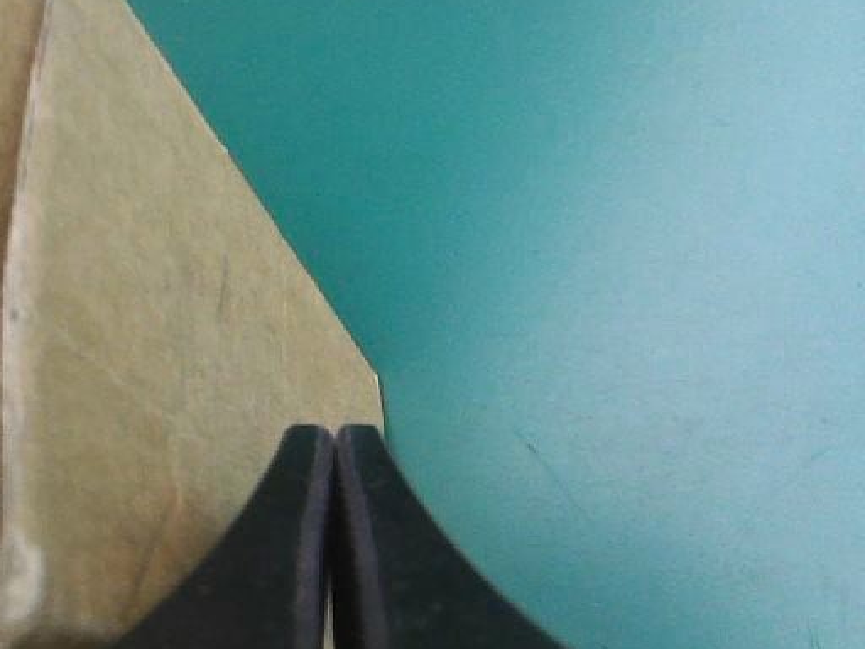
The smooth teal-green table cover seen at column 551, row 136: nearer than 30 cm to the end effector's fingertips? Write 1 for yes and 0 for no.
1
